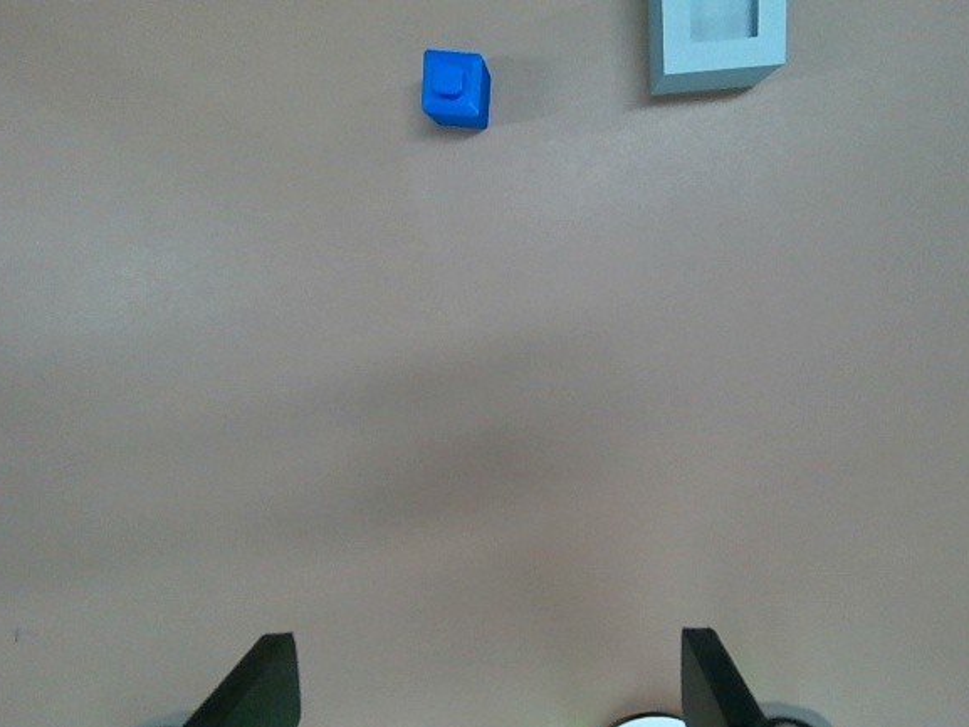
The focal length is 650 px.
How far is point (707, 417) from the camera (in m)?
0.661
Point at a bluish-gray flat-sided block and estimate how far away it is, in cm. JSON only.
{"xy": [706, 57], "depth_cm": 53.8}
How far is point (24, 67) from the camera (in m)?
0.609
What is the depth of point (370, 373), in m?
0.665
